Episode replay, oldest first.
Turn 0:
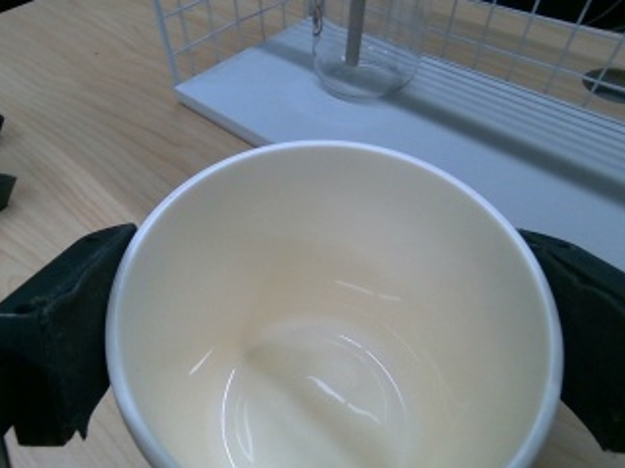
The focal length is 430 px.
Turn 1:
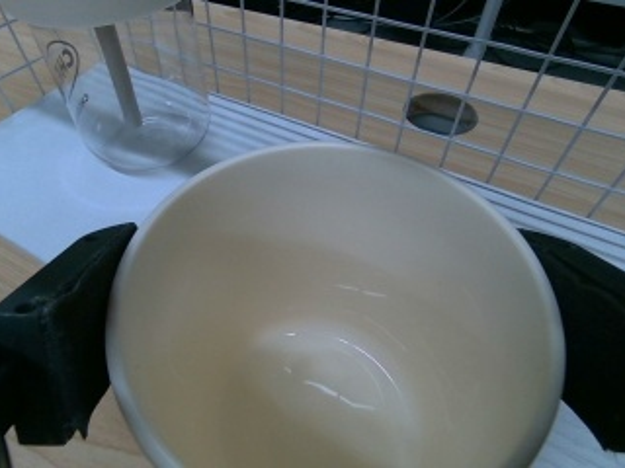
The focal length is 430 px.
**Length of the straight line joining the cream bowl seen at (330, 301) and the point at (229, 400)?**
Approx. 3.9 centimetres.

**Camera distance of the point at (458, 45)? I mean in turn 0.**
Approx. 36.6 centimetres.

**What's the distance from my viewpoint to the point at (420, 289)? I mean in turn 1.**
Approx. 10.5 centimetres.

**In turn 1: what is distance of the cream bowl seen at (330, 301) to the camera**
Approx. 12.2 centimetres.

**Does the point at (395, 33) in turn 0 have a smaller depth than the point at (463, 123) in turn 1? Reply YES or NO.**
YES.

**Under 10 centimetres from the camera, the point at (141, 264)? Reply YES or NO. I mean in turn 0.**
YES.

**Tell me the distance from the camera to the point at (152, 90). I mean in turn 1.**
Approx. 18.9 centimetres.

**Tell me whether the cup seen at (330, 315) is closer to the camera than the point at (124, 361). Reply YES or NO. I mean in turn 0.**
NO.

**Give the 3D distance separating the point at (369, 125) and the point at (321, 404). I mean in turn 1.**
Approx. 21.2 centimetres.

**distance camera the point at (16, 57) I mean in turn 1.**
Approx. 33.8 centimetres.

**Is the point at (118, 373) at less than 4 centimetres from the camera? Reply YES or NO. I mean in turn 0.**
NO.

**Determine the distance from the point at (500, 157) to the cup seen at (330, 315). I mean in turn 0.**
Approx. 16.8 centimetres.

